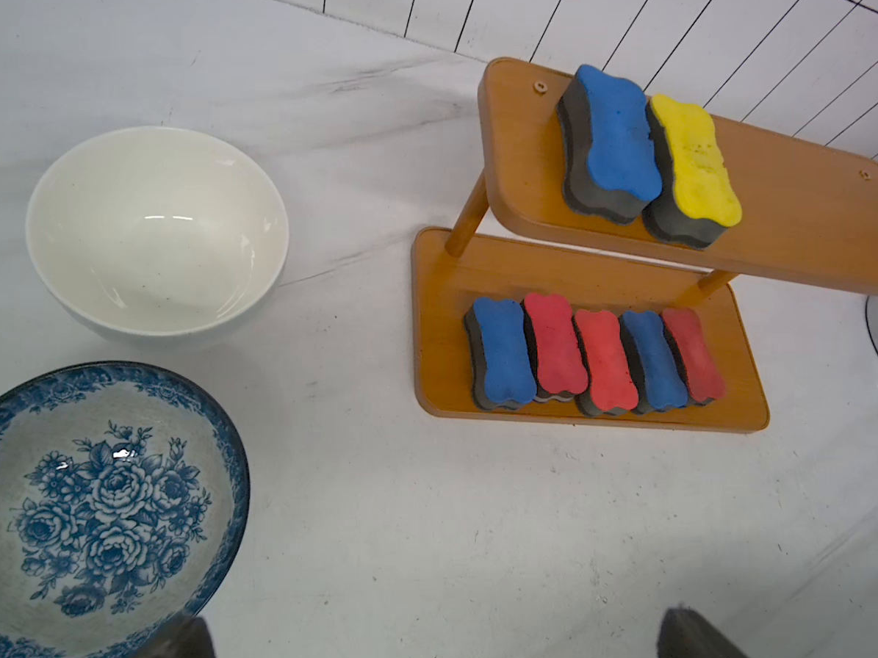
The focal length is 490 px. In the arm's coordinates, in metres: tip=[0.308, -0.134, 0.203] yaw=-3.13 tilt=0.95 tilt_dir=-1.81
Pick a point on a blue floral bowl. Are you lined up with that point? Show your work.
Blue floral bowl: pixel (80, 516)
Spot straight below the gripper: (303, 613)
Offset right in the image ≈ -0.111 m
Offset up in the image ≈ 0.040 m
Image right, in the arm's axes = (cos(yaw), sin(yaw)) = (cos(-3.13), sin(-3.13)) = (-1.000, -0.012)
Image up, in the arm's axes = (-sin(yaw), cos(yaw)) = (0.012, -1.000)
Move = offset right * image right + offset up * image up = -0.111 * (-1.000, -0.012) + 0.040 * (0.012, -1.000) = (0.111, -0.039) m
New position = tip + move = (0.308, -0.134) + (0.111, -0.039) = (0.419, -0.173) m
Length of the move = sqrt(0.111^2 + (-0.039)^2) = 0.118 m
Lined up (within 0.02 m)? 0.118 >= 0.02, so no
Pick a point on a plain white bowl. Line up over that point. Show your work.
Plain white bowl: pixel (158, 219)
Spot straight below the gripper: (303, 613)
Offset right in the image ≈ -0.108 m
Offset up in the image ≈ 0.202 m
Image right, in the arm's axes = (cos(yaw), sin(yaw)) = (cos(-3.13), sin(-3.13)) = (-1.000, -0.012)
Image up, in the arm's axes = (-sin(yaw), cos(yaw)) = (0.012, -1.000)
Move = offset right * image right + offset up * image up = -0.108 * (-1.000, -0.012) + 0.202 * (0.012, -1.000) = (0.110, -0.201) m
New position = tip + move = (0.308, -0.134) + (0.110, -0.201) = (0.418, -0.335) m
Length of the move = sqrt(0.110^2 + (-0.201)^2) = 0.229 m
Lined up to begin with (within 0.02 m)? 0.229 >= 0.02, so no
